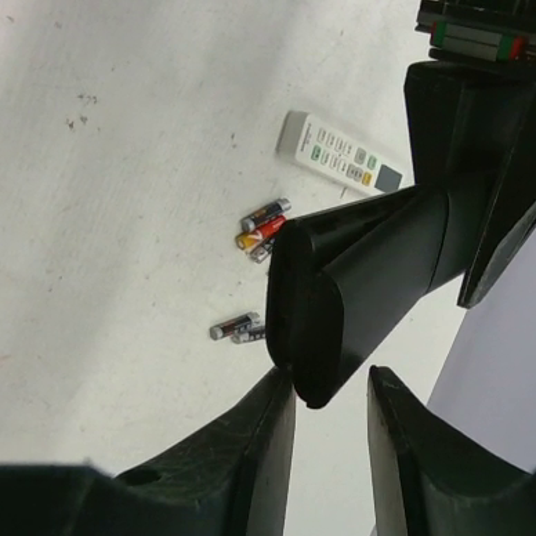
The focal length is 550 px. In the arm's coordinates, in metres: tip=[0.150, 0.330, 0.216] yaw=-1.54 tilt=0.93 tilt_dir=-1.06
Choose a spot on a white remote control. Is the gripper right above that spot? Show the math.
White remote control: at (310, 142)
Going straight down, the gripper lands at: (5, 214)
Error right in the image ~ 0.202 m
Error up in the image ~ 0.008 m
Image right, in the arm's axes = (cos(yaw), sin(yaw)) = (cos(-1.54), sin(-1.54)) = (0.031, -1.000)
Image up, in the arm's axes = (-sin(yaw), cos(yaw)) = (1.000, 0.031)
Move = error right * image right + error up * image up = 0.202 * (0.031, -1.000) + 0.008 * (1.000, 0.031) = (0.014, -0.202) m
Target = tip + move = (0.150, 0.330) + (0.014, -0.202) = (0.164, 0.128) m
Length of the move = sqrt(0.014**2 + (-0.202)**2) = 0.202 m
Lined up (within 0.02 m)? 0.202 >= 0.02, so no
